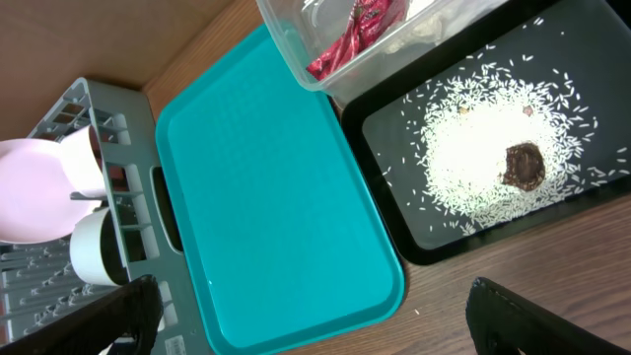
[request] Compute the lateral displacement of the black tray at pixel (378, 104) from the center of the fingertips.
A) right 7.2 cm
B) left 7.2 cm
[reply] A
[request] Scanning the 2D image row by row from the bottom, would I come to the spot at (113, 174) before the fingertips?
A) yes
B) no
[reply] B
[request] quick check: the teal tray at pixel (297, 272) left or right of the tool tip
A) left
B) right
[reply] A
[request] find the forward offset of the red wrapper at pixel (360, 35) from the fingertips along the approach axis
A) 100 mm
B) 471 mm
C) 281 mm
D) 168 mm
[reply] C
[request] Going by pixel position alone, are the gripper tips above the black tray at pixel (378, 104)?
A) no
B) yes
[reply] A
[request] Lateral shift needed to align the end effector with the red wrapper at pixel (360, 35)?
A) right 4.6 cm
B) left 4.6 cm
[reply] A
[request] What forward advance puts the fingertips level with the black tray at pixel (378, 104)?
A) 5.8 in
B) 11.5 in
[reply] B
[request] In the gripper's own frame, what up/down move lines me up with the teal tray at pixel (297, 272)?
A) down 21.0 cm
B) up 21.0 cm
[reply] A
